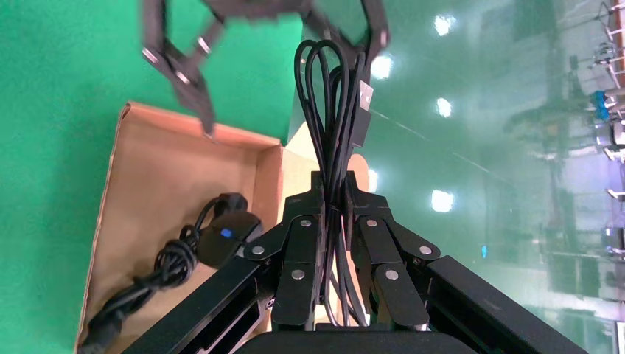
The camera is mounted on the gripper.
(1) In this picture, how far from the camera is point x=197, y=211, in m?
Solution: 0.357 m
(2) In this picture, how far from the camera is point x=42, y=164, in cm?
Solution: 28.2 cm
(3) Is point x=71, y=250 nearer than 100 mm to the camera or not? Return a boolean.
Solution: false
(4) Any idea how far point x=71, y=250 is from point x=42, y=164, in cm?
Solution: 8.0 cm
